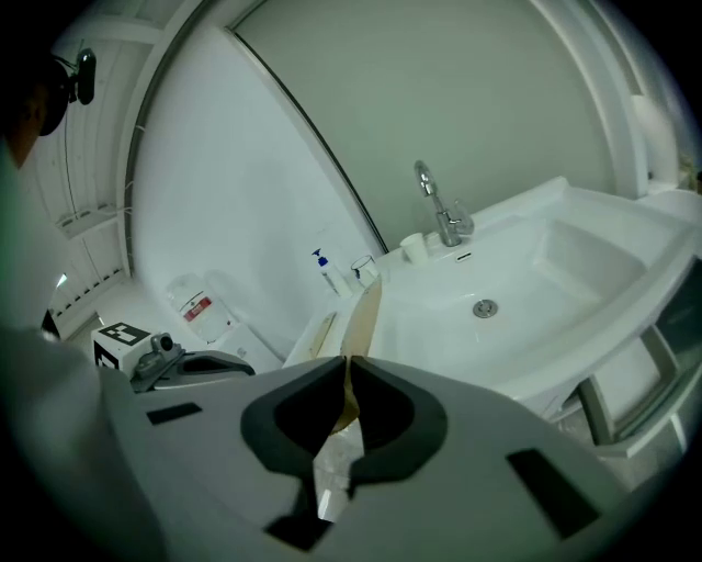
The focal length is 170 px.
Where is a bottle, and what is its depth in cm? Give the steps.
Location: (332, 276)
Edge pixels: (313, 252), (348, 295)
Apparent span = √((348 - 313)² + (295 - 252)²) = 55 px
Physical span ≈ 19.4 cm
Distance = focal length × physical span / apparent span = 170 × 19.4 / 55 = 60.0 cm
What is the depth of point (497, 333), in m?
0.302
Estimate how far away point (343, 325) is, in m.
0.453
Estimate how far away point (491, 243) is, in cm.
37.6
